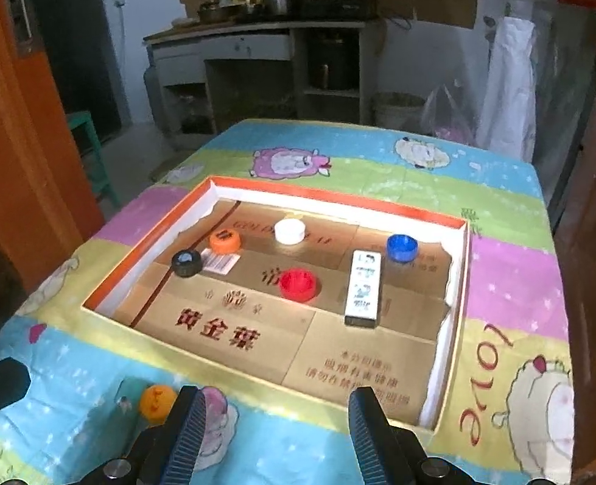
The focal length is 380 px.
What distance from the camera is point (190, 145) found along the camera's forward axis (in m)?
2.209

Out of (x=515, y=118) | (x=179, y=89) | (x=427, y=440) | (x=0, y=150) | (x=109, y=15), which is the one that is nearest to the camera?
(x=427, y=440)

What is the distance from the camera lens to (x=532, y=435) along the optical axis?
0.206 metres

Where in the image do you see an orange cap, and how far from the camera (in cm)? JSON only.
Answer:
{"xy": [156, 401], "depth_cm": 23.9}

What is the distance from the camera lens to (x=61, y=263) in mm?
400

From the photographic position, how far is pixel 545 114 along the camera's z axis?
130.8 centimetres

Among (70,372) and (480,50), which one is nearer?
(70,372)

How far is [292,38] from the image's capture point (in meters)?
1.573

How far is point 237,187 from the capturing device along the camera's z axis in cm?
44.2

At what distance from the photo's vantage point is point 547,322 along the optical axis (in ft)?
0.939

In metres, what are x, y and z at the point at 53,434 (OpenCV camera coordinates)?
(-0.196, 0.146, 0.224)

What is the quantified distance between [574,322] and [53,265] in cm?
105.9

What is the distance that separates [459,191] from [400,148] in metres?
0.136

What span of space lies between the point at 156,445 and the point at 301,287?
9.40 inches

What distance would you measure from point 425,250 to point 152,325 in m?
0.269

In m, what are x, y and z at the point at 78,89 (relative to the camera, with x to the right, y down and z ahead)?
(-1.563, -1.185, 2.255)

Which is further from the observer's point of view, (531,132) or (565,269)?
(531,132)

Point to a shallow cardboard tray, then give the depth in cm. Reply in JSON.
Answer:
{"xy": [454, 331], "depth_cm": 25.5}

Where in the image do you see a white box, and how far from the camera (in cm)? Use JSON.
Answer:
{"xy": [363, 288], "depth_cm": 30.6}

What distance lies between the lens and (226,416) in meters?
0.238
